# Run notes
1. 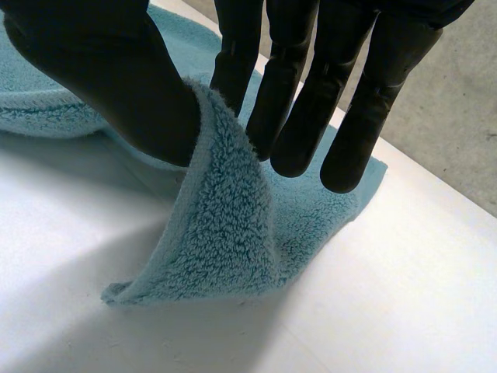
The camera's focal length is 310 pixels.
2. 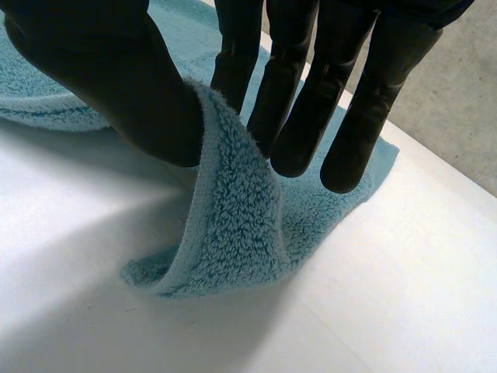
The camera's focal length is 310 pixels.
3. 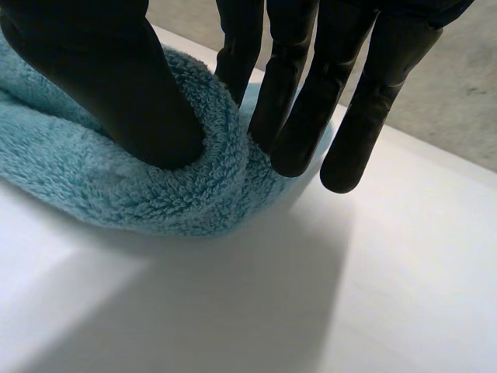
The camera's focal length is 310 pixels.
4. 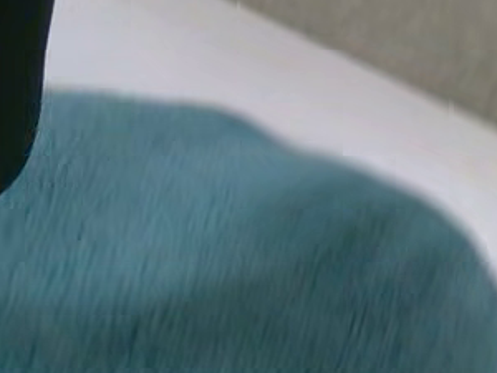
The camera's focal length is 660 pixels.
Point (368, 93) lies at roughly 63.2 centimeters from the camera.
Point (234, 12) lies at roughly 78.2 centimeters from the camera.
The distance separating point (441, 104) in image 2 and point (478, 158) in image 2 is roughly 11.8 centimeters.
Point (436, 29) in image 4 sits 65.5 centimeters from the camera.
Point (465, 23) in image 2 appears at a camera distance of 50.4 centimeters.
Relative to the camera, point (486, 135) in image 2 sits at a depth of 53.0 centimeters.
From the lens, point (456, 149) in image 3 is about 55.4 centimeters away.
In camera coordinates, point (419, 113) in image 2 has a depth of 57.6 centimeters.
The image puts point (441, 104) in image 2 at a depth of 55.3 centimeters.
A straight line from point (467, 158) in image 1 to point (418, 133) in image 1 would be 9.4 centimeters long.
